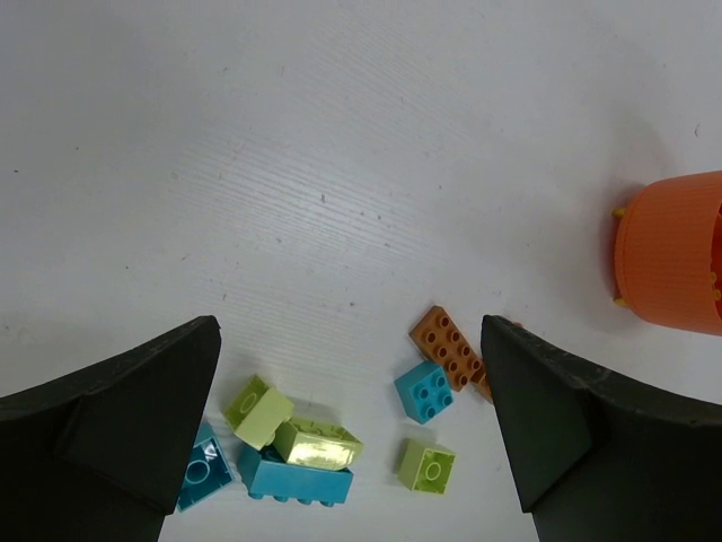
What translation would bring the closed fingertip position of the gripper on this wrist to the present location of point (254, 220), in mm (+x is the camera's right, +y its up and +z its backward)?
(-60, 50, -116)

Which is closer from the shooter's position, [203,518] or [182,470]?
[182,470]

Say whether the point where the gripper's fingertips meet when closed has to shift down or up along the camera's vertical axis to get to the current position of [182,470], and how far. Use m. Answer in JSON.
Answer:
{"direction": "down", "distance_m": 0.038}

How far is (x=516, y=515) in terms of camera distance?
15.42 inches

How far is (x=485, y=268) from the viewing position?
0.356 m

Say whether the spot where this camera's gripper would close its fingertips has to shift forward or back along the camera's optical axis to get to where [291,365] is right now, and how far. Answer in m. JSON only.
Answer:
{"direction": "forward", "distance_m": 0.132}

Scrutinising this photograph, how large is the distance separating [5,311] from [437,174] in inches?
10.70

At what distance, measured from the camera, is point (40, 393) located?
84 mm

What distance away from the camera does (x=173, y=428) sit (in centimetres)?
11.6

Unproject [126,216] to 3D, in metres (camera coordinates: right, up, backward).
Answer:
(-0.126, 0.032, -0.233)

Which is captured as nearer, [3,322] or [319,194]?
[3,322]

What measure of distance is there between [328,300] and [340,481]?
112 mm

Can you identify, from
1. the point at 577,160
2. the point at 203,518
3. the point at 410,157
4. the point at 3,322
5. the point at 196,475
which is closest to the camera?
the point at 3,322

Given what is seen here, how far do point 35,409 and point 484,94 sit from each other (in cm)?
35.2

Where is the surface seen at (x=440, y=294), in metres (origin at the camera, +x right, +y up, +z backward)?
(0.058, -0.013, -0.335)

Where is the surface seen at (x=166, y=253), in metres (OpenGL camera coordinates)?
(-0.109, 0.013, -0.243)

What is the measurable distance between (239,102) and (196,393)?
186mm

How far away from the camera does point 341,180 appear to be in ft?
0.954

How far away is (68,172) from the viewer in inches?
8.61

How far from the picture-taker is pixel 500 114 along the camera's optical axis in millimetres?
354

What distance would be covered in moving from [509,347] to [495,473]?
0.302 meters

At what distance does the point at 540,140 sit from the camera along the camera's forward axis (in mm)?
378

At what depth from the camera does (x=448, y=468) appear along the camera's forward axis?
324 mm

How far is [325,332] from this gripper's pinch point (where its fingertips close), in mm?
145

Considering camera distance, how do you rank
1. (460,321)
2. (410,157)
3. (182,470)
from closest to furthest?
(182,470) < (410,157) < (460,321)

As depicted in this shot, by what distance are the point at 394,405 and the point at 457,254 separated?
123 millimetres

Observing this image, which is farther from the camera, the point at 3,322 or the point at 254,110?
the point at 254,110
